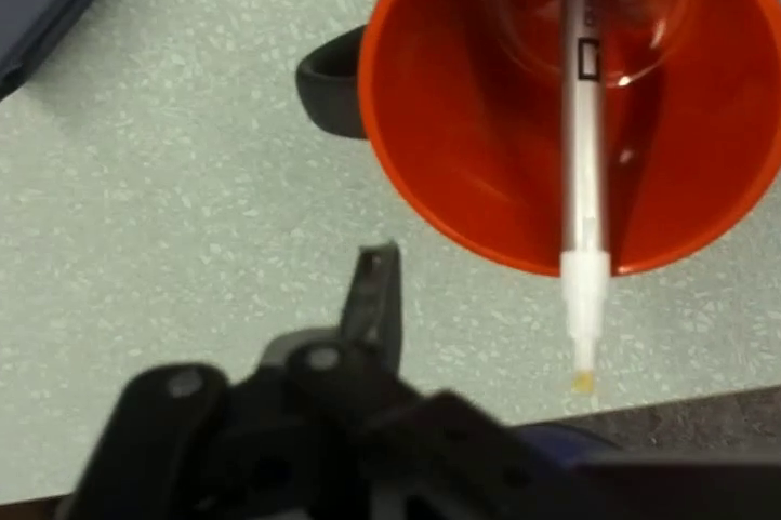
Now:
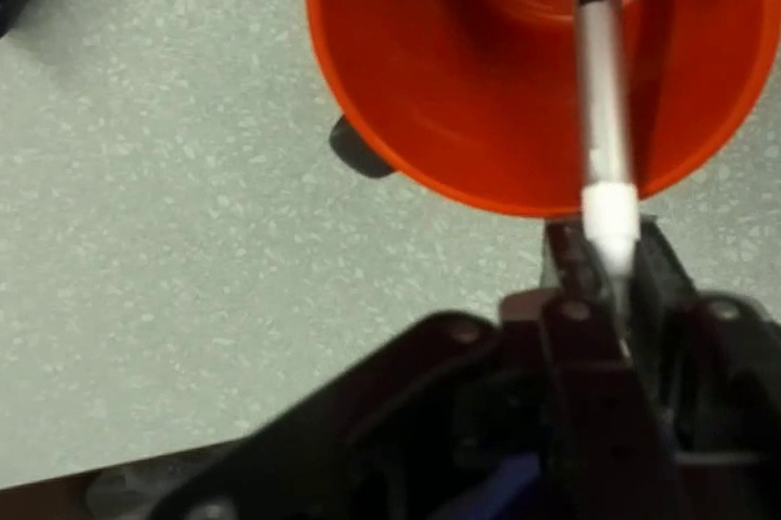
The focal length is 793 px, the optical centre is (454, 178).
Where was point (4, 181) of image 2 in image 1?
[8, 217]
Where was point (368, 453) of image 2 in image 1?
on the gripper
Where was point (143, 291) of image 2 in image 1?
[133, 327]
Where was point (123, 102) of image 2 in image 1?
[128, 153]
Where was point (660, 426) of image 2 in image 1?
on the gripper
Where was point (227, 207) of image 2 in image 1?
[219, 254]
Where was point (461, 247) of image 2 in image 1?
[437, 303]
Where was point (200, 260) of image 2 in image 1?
[190, 301]
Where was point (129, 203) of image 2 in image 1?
[126, 245]
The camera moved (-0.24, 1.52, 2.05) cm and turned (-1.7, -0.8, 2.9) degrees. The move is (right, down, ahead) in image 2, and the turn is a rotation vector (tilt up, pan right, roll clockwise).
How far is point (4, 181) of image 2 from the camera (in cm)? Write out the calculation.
In image 1: (8, 217)
Lens distortion: small
With the camera's turn undone = (8, 217) rotated by (1.7, 0.8, -2.9) degrees = (25, 215)
Disparity in y = 215 - 181 = 34 px
Pixels from centre = 215 - 178 = 37 px
Depth = (focal length * move down - pixels from centre * move ahead) / disparity = (793 * 1.52 - 37 * 2.05) / 34 = (1205.36 - 75.85) / 34 = 1129.51 / 34 = 33.2 cm
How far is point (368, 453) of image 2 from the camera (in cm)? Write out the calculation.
In image 1: it moves with the camera, so can't triangulate
Depth: about 9.7 cm
